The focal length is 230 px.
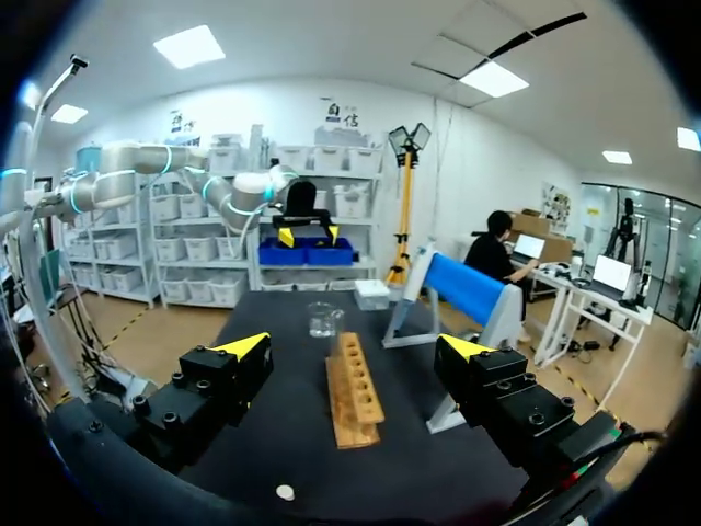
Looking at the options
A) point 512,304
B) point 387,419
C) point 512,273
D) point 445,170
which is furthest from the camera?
point 445,170

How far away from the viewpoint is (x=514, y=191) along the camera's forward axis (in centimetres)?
291.4

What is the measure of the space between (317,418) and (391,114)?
112.68 inches

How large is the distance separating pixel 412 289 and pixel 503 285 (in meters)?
0.225

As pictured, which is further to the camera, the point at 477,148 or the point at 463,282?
the point at 477,148

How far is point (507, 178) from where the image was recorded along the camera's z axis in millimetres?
2847

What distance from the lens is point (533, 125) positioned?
2333 millimetres

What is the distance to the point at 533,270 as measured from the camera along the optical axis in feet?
4.714

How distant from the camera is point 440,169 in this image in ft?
8.660

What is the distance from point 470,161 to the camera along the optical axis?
2.688 meters

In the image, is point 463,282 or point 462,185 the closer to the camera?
point 463,282

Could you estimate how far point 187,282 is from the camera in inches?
73.66

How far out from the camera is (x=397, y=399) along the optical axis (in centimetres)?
38.9

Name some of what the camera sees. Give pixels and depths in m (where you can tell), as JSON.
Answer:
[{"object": "beaker", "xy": [322, 320]}, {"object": "stopper", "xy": [286, 493]}, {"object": "rack", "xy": [354, 391], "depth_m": 0.318}]

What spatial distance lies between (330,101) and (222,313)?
2579mm

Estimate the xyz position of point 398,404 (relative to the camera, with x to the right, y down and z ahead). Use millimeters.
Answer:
(83, 287, 374)

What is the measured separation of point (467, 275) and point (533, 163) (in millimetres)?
4189

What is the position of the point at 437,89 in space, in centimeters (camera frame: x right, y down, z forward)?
(102.0, -206.7, 218.8)
